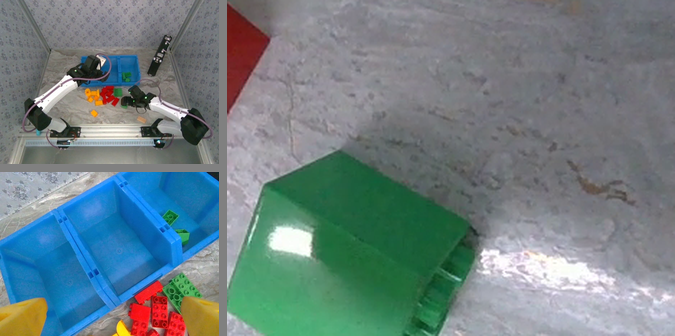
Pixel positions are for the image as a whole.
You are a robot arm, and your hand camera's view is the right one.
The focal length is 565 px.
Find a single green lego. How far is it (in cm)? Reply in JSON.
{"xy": [348, 271], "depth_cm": 10.9}
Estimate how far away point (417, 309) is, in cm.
11.2
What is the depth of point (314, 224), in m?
0.11
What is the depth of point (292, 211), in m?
0.11
